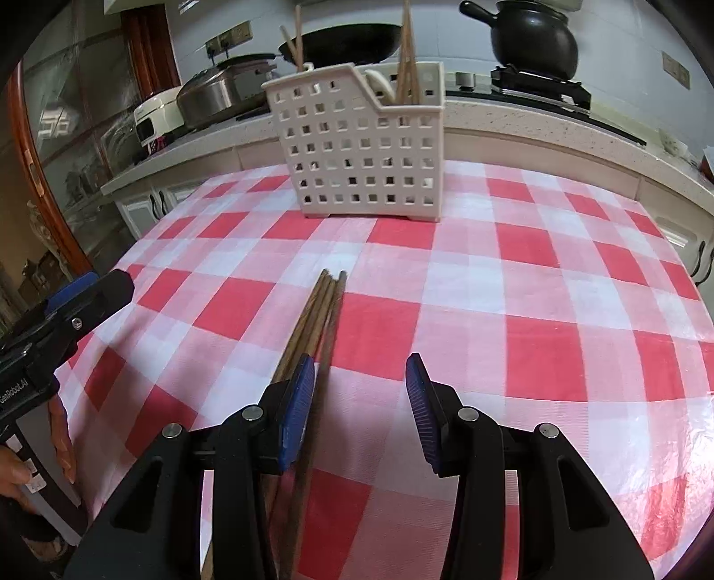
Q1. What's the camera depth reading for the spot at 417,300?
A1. Looks like 7 in.

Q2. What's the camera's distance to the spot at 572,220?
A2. 9 in from the camera.

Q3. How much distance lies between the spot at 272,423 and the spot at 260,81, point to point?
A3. They're about 38 in apart.

